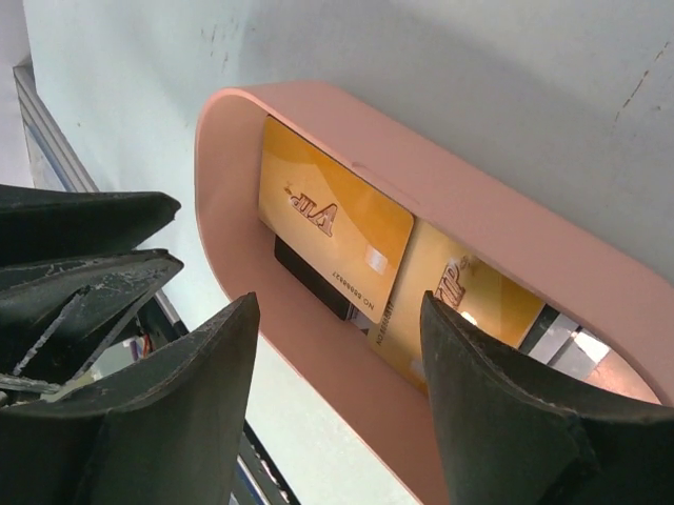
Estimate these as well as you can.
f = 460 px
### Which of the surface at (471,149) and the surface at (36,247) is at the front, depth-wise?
surface at (471,149)

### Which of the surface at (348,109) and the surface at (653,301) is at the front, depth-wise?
surface at (653,301)

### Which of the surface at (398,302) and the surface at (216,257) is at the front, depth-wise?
surface at (398,302)

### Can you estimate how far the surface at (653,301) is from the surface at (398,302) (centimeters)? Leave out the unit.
8.5

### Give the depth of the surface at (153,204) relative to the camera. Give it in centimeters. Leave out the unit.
19.7

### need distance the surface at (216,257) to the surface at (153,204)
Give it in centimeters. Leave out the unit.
3.5

